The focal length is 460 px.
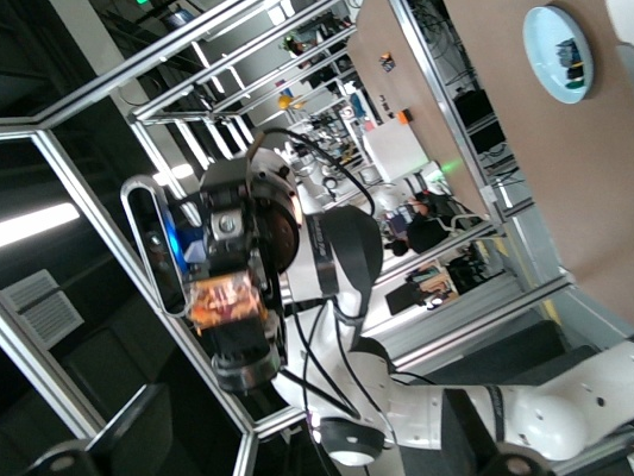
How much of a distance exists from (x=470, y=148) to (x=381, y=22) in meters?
0.760

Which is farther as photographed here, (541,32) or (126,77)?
(126,77)

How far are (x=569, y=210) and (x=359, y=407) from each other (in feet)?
2.595

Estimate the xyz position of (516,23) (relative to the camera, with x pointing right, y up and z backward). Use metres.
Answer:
(0.407, 0.437, -0.904)

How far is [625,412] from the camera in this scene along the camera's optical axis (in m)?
0.737

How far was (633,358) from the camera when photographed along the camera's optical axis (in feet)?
2.441

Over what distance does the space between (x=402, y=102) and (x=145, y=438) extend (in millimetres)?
2752

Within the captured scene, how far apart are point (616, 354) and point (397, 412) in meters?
0.396

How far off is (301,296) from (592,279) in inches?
40.88

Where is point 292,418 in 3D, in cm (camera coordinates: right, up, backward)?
(-7.9, -58.2, -149.8)

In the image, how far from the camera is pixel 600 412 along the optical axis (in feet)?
2.435

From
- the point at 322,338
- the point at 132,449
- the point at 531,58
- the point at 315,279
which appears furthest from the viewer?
the point at 531,58

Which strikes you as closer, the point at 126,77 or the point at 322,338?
the point at 322,338

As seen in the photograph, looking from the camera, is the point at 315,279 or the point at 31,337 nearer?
the point at 315,279

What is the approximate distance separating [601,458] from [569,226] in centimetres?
95.2

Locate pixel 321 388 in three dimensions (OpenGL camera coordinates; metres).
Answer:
(0.008, -0.221, -0.679)

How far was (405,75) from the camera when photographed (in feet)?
7.357

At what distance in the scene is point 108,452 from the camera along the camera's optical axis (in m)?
0.116

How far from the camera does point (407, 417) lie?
2.436ft

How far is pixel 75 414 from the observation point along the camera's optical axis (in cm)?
93.7

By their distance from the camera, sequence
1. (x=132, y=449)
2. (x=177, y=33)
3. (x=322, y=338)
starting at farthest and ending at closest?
(x=177, y=33)
(x=322, y=338)
(x=132, y=449)

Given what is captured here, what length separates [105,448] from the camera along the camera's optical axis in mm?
118

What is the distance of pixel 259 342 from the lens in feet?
1.159
